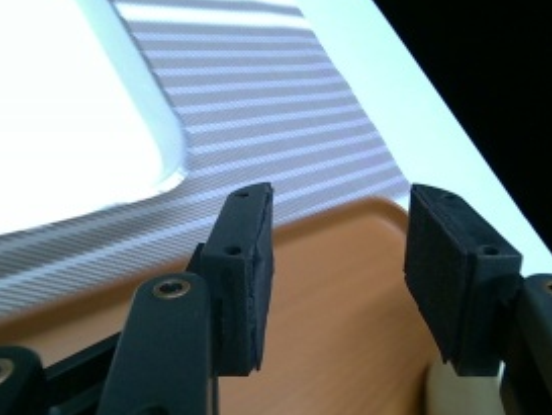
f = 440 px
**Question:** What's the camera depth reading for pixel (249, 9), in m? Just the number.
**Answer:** 0.319

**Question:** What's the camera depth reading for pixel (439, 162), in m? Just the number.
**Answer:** 0.359

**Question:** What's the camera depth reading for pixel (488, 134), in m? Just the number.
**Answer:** 0.459

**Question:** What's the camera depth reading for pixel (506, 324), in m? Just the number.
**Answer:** 0.076

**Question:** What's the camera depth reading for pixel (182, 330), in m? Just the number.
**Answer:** 0.065

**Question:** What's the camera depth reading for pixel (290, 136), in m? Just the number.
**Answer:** 0.272

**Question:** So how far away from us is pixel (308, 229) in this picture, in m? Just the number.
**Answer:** 0.232

